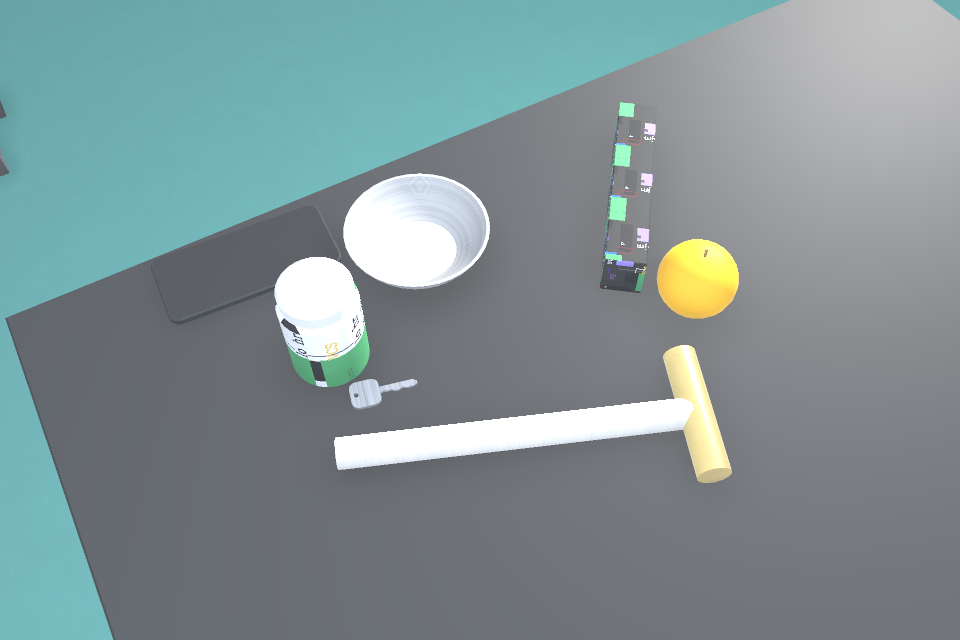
Input: How far is it from the phone at (239, 263) over to the key at (373, 392) (cm)? Answer in a sentence.
Output: Measured point to point, the phone at (239, 263) and the key at (373, 392) are 18.2 centimeters apart.
Input: How far is it from the hammer at (563, 428) over to the spot at pixel (77, 203) (cm)? Answer in a sentence.
Output: Measured point to point, the hammer at (563, 428) and the spot at pixel (77, 203) are 167.5 centimeters apart.
Input: How far is it from the spot at pixel (180, 562) over to the bowl at (416, 231) (cm)? Answer in a sentence.
Output: Measured point to point, the spot at pixel (180, 562) and the bowl at (416, 231) are 35.1 centimeters apart.
Input: How far is it from the spot at pixel (343, 343) over to the spot at pixel (547, 218) (cm)? Answer in a sentence.
Output: Measured point to point, the spot at pixel (343, 343) and the spot at pixel (547, 218) are 25.3 centimeters apart.
